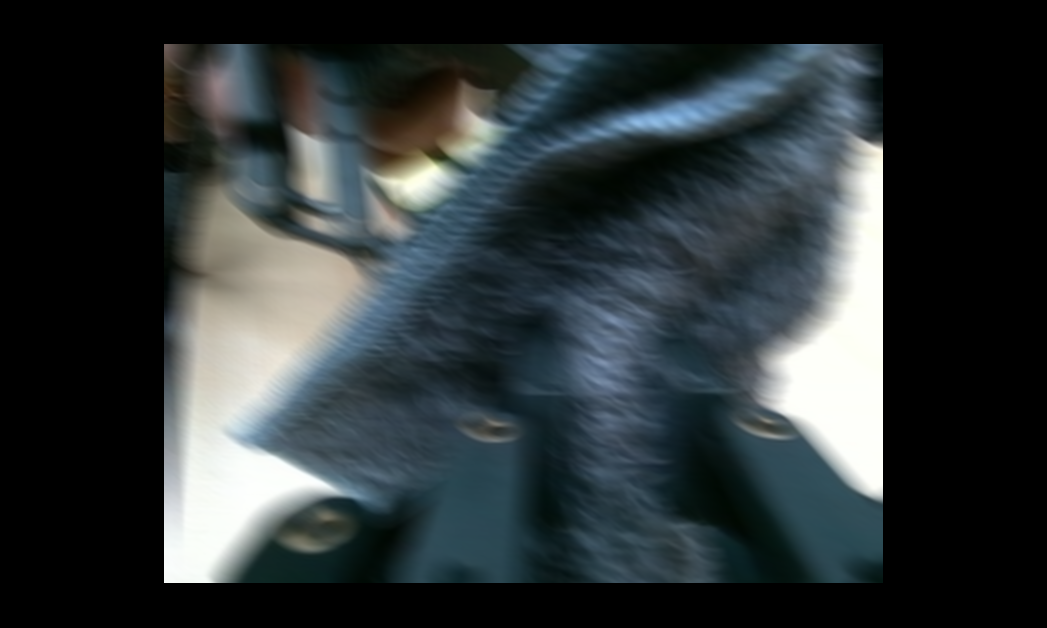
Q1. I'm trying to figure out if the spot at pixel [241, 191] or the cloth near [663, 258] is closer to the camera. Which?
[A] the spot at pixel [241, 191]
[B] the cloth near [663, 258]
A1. [B] the cloth near [663, 258]

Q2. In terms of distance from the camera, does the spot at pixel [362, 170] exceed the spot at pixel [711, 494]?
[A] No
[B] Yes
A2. [B] Yes

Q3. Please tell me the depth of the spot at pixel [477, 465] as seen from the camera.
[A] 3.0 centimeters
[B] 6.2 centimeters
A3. [B] 6.2 centimeters

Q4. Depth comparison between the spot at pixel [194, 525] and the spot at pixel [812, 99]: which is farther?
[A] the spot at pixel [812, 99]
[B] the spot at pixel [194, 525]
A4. [B] the spot at pixel [194, 525]

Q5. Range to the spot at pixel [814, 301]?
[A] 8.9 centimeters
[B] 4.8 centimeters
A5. [A] 8.9 centimeters

